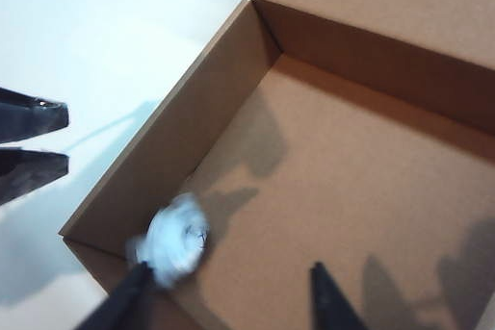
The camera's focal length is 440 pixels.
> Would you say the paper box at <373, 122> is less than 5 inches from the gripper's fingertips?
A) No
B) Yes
A
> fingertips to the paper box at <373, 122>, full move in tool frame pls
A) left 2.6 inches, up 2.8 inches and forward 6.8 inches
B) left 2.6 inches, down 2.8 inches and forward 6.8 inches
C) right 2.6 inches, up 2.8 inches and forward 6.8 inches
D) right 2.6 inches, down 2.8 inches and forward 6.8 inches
D
